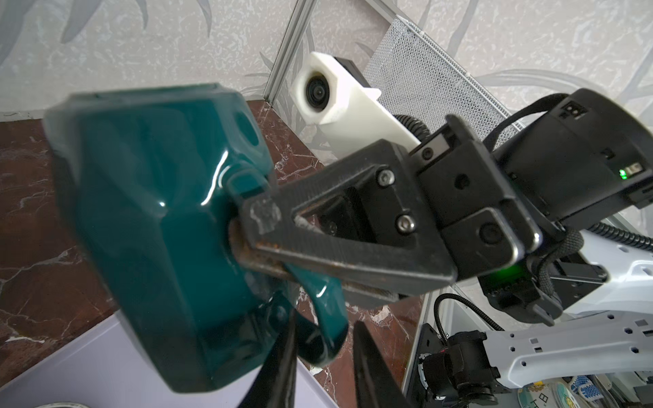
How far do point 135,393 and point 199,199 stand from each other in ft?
1.02

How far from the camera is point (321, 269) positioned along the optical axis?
0.07 metres

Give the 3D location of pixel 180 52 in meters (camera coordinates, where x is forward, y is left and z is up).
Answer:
(0.484, 0.311, 0.301)

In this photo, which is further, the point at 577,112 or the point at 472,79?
the point at 472,79

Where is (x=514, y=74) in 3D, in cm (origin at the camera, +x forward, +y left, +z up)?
(47.5, -38.9, 25.0)

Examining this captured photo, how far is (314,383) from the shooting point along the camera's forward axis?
1.105 ft

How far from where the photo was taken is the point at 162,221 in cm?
6.6

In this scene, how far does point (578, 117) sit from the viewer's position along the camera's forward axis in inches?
4.86

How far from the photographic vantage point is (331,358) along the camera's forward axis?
0.279 feet

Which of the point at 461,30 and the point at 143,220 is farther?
the point at 461,30

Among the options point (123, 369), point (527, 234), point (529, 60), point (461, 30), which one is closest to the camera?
point (527, 234)

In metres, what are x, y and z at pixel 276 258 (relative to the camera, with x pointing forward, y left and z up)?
(0.067, 0.015, -0.015)

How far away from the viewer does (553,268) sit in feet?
0.56

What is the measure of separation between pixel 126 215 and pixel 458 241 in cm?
11.3

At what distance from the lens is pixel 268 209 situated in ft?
0.23

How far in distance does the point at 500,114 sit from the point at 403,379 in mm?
532

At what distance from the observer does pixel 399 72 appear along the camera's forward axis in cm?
55.4

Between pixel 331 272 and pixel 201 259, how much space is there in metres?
0.04

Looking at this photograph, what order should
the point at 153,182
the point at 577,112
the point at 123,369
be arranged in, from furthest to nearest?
the point at 123,369, the point at 577,112, the point at 153,182

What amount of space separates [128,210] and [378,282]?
80 mm

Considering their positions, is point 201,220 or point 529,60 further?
point 529,60

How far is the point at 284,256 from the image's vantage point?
0.07 m

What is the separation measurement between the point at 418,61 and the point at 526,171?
489mm
